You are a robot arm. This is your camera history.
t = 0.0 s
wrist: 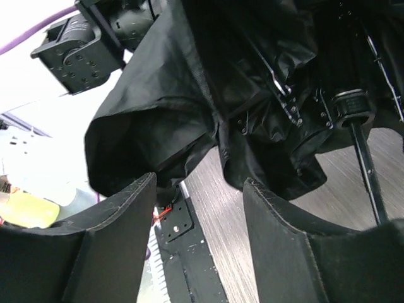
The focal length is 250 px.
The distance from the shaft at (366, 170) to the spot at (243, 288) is 32 cm.
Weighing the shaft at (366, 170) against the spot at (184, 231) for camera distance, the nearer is the shaft at (366, 170).
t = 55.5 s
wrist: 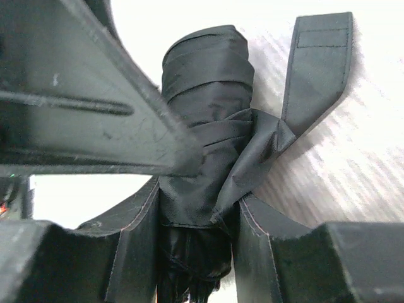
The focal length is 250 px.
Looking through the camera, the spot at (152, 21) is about 25 cm away.
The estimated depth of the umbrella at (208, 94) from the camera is 12 cm.
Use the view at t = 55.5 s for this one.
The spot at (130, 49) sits 26 cm from the camera.
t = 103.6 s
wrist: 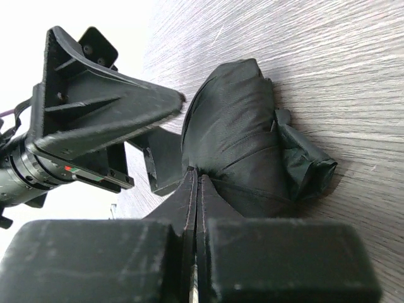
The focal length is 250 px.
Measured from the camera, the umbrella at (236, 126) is 14 cm away.
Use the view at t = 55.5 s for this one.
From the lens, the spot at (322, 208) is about 12 cm away.
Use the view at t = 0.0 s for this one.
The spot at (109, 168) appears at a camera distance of 18 cm.
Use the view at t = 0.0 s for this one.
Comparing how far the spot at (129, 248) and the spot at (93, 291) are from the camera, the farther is the spot at (129, 248).
